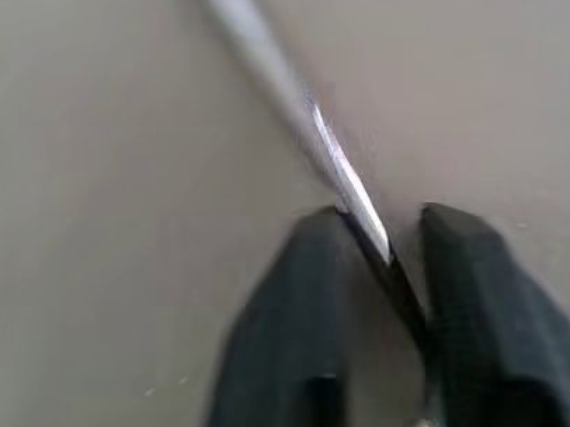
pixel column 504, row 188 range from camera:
100mm
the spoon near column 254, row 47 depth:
111mm
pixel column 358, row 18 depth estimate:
109mm
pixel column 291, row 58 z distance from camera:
110mm
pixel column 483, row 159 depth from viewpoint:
101mm
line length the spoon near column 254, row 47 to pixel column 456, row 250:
62mm
